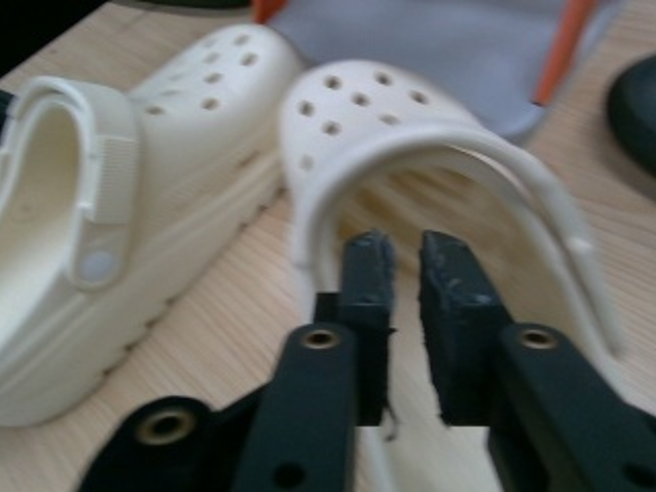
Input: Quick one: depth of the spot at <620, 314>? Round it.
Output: Estimated at 0.18 m.
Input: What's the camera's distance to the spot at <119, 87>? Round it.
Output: That's 0.40 m.
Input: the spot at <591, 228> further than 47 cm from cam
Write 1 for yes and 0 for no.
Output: 0
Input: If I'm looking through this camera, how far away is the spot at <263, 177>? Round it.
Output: It's roughly 0.26 m from the lens.
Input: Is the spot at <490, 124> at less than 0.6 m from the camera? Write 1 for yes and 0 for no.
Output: 1
